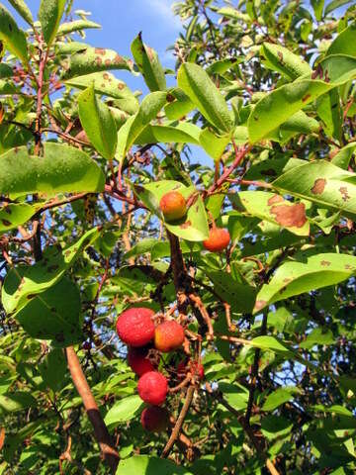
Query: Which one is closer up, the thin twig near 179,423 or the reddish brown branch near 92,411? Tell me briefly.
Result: The thin twig, by the look of it.
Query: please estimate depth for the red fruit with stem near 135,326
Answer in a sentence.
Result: Its depth is about 33.1 centimeters.
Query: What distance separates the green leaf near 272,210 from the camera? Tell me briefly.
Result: Around 32.1 centimeters.
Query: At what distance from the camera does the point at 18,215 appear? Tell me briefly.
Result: 32.7 centimeters, roughly.
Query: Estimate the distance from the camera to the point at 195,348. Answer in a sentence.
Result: I'd estimate 33.2 centimeters.
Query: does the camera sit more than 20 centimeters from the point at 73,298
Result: yes
